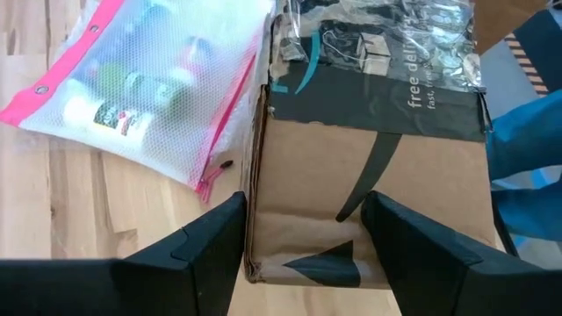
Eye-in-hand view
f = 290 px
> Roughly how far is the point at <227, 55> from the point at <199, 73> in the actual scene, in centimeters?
4.5 cm
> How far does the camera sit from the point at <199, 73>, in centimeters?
35.4 cm
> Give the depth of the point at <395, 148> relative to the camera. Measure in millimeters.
111 mm
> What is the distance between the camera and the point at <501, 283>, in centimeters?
4.8 cm
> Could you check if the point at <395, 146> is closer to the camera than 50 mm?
No
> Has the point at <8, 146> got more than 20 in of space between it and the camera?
No
